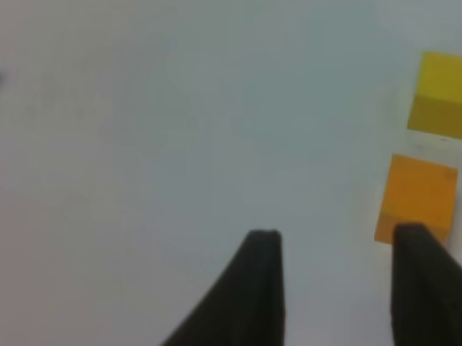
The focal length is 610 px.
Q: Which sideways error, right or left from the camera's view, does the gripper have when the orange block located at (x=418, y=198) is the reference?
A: left
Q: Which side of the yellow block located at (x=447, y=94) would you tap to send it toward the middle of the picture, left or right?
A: right
